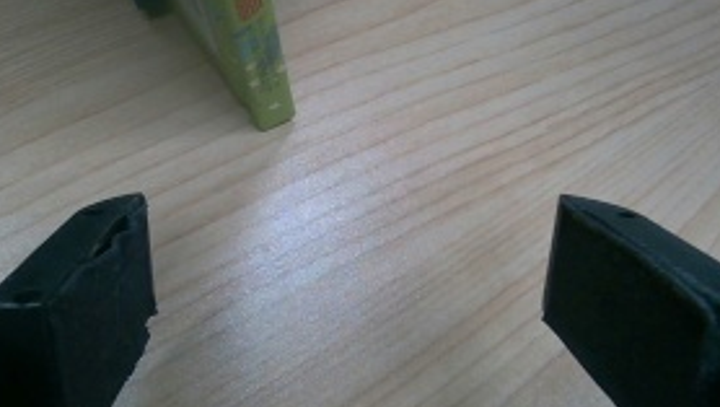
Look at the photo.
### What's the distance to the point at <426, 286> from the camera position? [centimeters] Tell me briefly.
Around 12.6 centimetres.

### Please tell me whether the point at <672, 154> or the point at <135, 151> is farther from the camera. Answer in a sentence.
The point at <672, 154> is farther.

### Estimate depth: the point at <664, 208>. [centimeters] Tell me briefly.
Maybe 15.2 centimetres.

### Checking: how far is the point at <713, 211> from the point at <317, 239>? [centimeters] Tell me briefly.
Roughly 10.4 centimetres in a straight line.

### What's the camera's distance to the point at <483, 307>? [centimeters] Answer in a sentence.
It's roughly 12.6 centimetres from the lens.

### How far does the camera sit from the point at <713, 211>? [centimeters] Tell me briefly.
About 15.5 centimetres.

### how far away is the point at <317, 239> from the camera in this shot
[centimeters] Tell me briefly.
12.8 centimetres or so.

